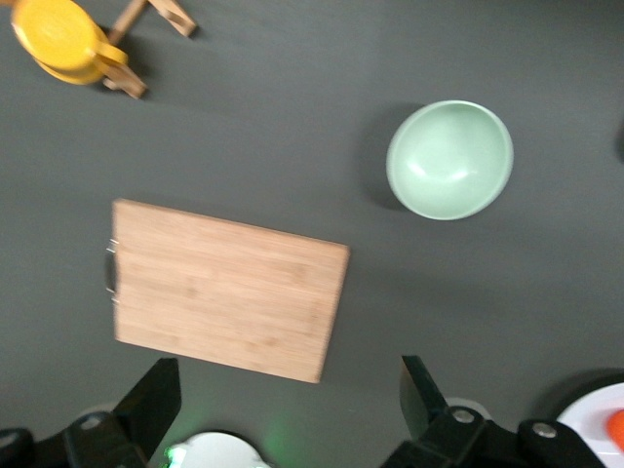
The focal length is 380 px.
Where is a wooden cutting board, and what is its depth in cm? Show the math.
Location: (213, 290)
Edges: (116, 269), (335, 315)
Apparent size = √((335 - 116)² + (315 - 269)²) = 224 px
Real size ≈ 33.4 cm
Distance from the camera = focal length × real size / apparent size = 380 × 33.4 / 224 = 56.7 cm
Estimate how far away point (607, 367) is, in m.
0.559
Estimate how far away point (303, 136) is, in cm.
48.3
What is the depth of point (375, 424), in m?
0.634
